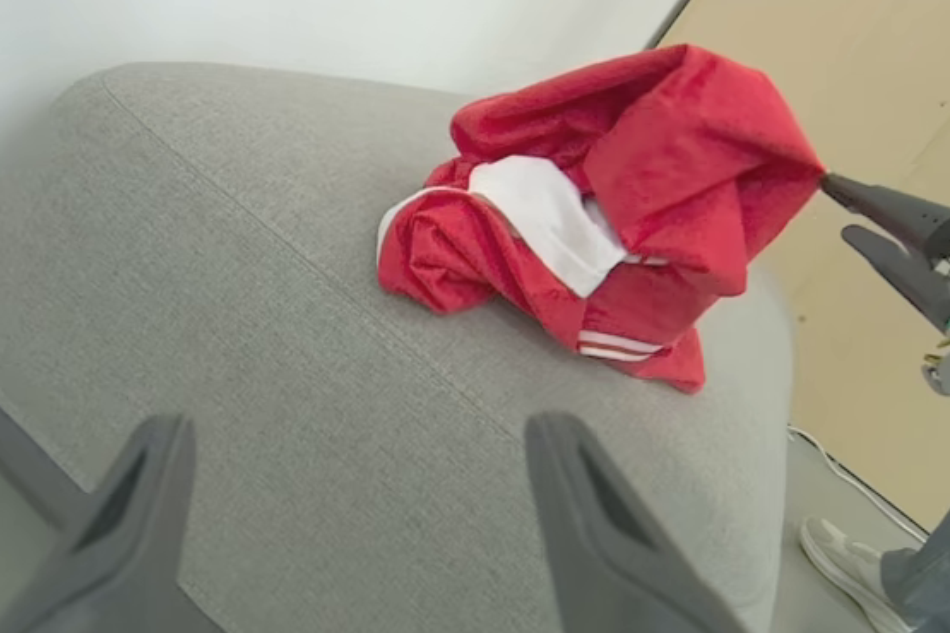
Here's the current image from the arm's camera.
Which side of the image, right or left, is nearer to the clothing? right
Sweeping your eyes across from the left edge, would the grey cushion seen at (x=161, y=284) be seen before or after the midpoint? before
